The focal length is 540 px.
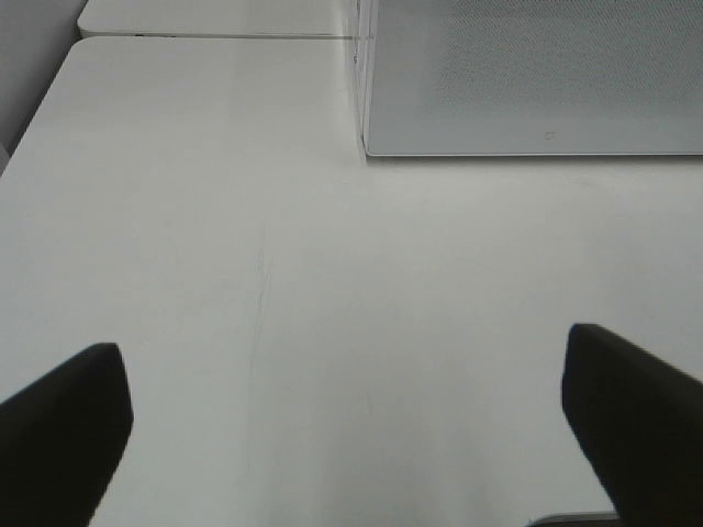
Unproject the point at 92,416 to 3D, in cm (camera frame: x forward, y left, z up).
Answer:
(10.5, 4.9, -3.4)

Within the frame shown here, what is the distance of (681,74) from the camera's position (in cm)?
46.8

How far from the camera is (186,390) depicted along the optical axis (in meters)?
0.37

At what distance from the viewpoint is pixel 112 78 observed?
618 mm

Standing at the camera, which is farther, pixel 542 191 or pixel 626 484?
pixel 542 191

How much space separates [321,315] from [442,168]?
0.20 metres

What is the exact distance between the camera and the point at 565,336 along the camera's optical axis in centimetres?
41.0

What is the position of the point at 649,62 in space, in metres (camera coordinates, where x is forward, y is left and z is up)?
(0.459, -0.252, 0.149)

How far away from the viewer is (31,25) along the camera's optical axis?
1.975 ft

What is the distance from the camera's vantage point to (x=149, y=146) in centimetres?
54.3

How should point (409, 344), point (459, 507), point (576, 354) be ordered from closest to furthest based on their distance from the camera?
point (576, 354), point (459, 507), point (409, 344)

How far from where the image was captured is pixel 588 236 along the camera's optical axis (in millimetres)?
476

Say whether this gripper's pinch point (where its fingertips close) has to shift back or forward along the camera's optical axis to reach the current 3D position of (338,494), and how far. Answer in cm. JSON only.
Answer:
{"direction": "forward", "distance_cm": 21.2}

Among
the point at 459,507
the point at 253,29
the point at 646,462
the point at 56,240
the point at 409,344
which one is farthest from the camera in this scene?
the point at 253,29

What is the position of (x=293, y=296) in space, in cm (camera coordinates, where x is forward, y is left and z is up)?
(42.7, 4.4, -4.5)

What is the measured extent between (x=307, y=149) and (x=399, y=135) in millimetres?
99

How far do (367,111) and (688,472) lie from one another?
436 mm

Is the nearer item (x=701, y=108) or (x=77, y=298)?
(x=77, y=298)

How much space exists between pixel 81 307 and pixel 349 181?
25.1 cm

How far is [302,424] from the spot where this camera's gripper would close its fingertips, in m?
0.26

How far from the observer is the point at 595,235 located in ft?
1.56

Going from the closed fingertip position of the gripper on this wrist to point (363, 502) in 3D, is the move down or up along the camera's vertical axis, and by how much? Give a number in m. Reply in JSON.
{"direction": "down", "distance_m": 0.127}

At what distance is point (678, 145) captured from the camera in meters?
0.53

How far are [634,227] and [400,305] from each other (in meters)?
0.23

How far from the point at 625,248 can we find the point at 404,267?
19.1cm

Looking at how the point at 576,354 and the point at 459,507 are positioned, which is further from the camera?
the point at 459,507

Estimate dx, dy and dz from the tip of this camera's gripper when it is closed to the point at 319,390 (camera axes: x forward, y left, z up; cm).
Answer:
(25.6, 2.1, -7.3)
